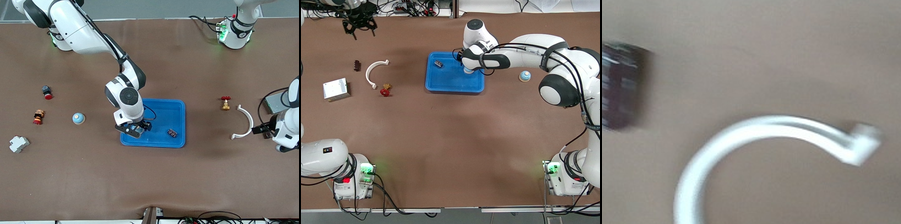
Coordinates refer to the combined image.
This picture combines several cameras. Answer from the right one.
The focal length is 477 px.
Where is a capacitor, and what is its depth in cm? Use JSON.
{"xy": [619, 86], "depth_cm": 34.7}
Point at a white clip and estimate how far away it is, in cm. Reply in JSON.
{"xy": [692, 198], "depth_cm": 37.4}
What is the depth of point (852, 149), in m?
0.342
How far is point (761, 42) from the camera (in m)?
0.349
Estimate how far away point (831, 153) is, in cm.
36.9
